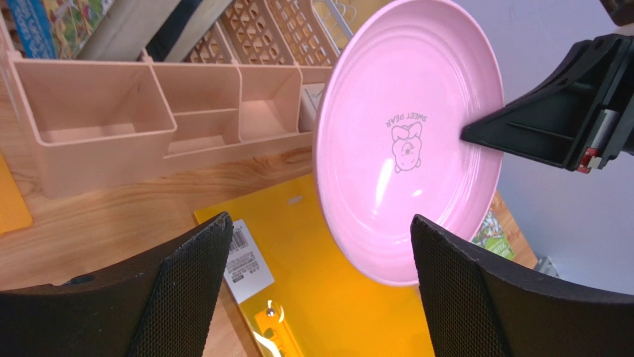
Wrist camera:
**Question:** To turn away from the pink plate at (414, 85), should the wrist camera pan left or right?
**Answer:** Left

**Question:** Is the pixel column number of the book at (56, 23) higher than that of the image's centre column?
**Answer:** No

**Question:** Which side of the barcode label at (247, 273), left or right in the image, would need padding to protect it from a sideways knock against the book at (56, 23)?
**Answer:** Left

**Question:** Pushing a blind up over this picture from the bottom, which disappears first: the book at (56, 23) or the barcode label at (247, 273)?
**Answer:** The barcode label

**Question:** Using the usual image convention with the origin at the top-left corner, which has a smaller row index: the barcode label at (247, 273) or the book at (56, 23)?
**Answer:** The book

